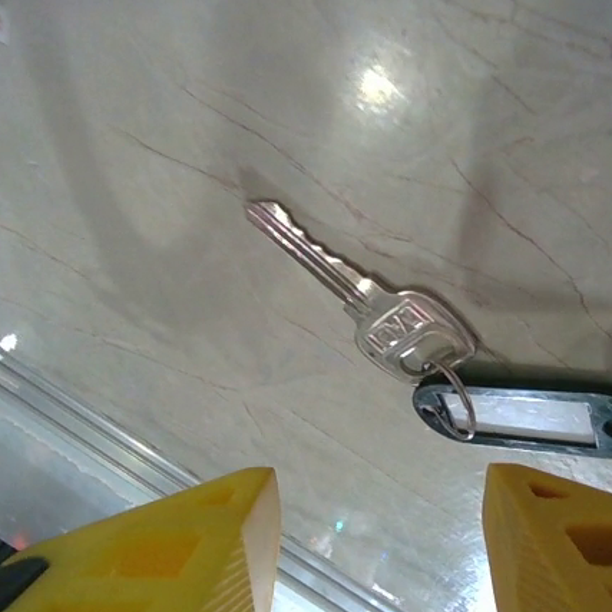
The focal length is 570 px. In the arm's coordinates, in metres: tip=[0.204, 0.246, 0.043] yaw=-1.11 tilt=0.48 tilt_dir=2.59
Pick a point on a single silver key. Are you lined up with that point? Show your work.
Single silver key: pixel (350, 280)
Going straight down, the gripper lands at: (444, 356)
Offset right in the image: about -0.021 m
Offset up in the image: about 0.014 m
Image right, in the arm's axes = (cos(yaw), sin(yaw)) = (cos(-1.11), sin(-1.11)) = (0.445, -0.896)
Image up, in the arm's axes = (-sin(yaw), cos(yaw)) = (0.896, 0.445)
Move = offset right * image right + offset up * image up = -0.021 * (0.445, -0.896) + 0.014 * (0.896, 0.445) = (0.003, 0.025) m
Target = tip + move = (0.204, 0.246) + (0.003, 0.025) = (0.207, 0.271) m
Length of the move = sqrt(0.003^2 + 0.025^2) = 0.025 m
Lined up (within 0.02 m)? 0.025 >= 0.02, so no
